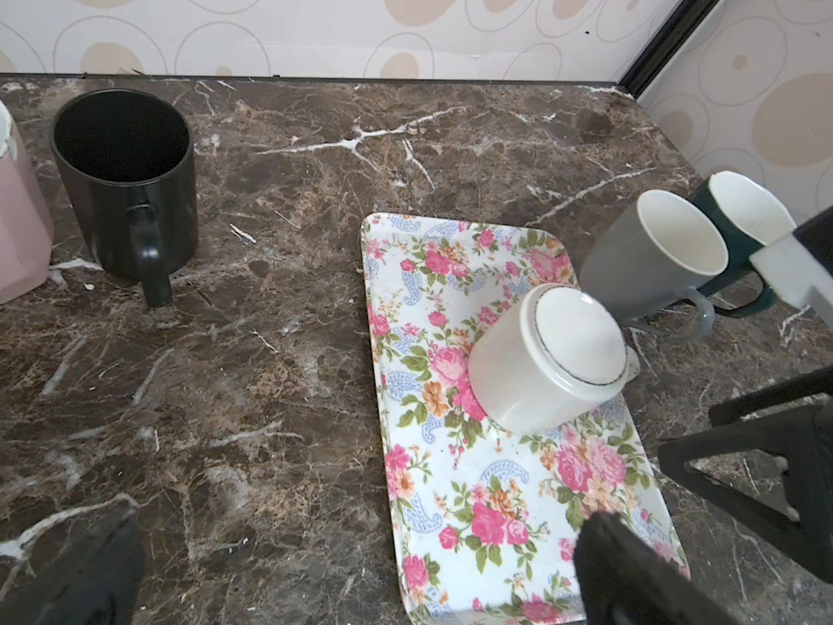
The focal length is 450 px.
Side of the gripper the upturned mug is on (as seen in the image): right
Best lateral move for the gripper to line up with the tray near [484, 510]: right.
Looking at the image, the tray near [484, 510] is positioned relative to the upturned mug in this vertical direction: down.
